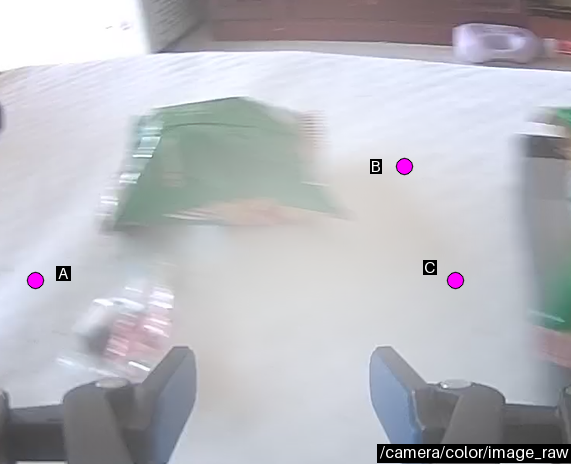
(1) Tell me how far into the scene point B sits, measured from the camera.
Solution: 0.363 m.
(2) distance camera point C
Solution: 0.274 m.
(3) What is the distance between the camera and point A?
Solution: 0.310 m.
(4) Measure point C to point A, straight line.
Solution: 0.233 m.
